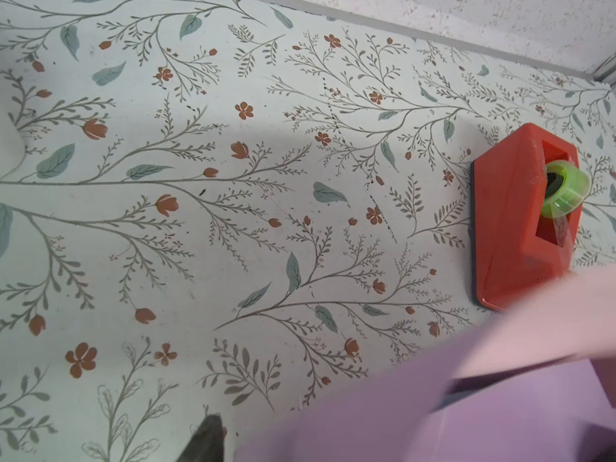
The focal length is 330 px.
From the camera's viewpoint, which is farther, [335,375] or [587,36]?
[587,36]

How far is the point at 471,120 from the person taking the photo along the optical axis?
0.380 meters

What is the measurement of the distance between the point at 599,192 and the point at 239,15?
467 millimetres

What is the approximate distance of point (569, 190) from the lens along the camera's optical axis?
0.930ft

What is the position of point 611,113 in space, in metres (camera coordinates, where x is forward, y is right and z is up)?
(0.525, 0.456, 0.164)

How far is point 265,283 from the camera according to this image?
0.232 m

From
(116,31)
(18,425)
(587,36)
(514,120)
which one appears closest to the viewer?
(18,425)

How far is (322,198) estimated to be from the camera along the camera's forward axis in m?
0.275

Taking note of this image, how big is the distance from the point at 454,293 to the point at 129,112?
290 mm

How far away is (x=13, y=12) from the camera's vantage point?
24.8 centimetres

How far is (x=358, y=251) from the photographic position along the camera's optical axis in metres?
0.267

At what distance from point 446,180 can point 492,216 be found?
0.053 m

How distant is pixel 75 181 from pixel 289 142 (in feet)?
0.522

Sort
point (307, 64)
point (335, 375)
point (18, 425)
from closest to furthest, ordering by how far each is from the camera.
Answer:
point (18, 425) → point (335, 375) → point (307, 64)

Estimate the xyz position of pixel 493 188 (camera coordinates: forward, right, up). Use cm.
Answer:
(31.6, 17.1, 3.6)

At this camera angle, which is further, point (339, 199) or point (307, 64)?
point (307, 64)

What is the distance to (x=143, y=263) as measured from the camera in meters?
0.211

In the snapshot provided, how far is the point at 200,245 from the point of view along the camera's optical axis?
0.227 metres

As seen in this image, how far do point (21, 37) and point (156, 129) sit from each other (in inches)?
4.55

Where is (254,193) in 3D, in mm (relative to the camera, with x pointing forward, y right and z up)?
(256, -42, 26)

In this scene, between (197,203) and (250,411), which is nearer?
(250,411)

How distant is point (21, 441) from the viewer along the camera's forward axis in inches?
6.26

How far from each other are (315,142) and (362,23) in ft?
0.593
